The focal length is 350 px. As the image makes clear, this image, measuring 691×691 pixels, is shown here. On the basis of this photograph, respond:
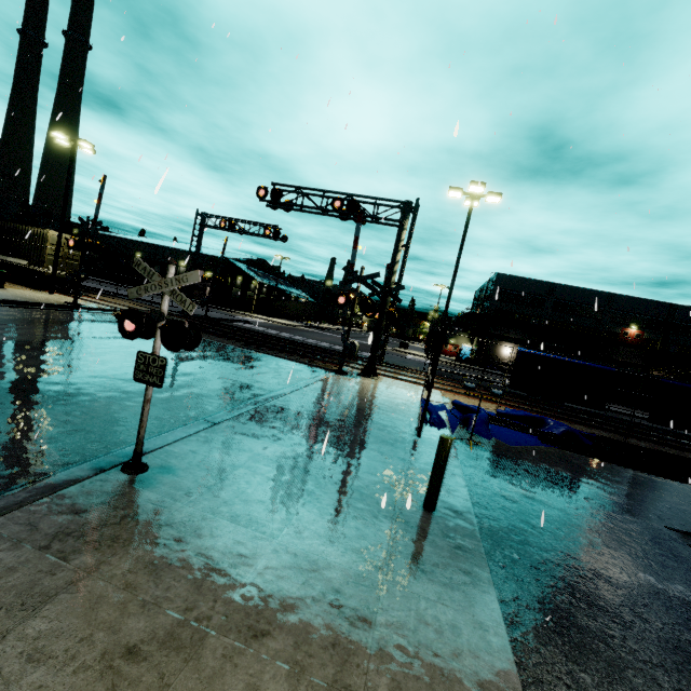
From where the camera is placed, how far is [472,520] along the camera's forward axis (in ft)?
17.7

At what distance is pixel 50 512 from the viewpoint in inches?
143

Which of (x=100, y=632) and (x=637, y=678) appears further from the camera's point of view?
(x=637, y=678)

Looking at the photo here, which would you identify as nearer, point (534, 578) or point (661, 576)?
point (534, 578)

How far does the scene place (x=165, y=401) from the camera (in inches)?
332

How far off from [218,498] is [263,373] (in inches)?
389

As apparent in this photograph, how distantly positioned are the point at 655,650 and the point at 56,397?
10.3m

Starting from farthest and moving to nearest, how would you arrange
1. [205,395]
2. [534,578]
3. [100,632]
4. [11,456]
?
[205,395], [11,456], [534,578], [100,632]

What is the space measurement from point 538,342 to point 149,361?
57.7m

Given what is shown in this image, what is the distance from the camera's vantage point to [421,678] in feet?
8.99

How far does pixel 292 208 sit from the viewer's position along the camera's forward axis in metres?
18.7

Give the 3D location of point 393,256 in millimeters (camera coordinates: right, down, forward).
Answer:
(2373, -4399, 17062)

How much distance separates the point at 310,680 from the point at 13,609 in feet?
7.46

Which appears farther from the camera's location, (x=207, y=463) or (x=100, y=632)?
(x=207, y=463)

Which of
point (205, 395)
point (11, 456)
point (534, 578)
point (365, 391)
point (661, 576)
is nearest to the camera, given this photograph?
point (534, 578)

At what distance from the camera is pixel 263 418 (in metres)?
7.96

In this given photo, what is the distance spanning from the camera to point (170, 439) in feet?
19.0

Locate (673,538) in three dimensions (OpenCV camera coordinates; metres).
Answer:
(6.41, 3.77, 6.75)

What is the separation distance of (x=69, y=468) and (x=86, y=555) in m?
2.15

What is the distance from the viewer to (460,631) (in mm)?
3277

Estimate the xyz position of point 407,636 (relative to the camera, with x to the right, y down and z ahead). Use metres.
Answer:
(0.56, 2.60, 3.09)

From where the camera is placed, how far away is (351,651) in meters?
2.84

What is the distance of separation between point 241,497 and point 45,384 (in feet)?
20.6
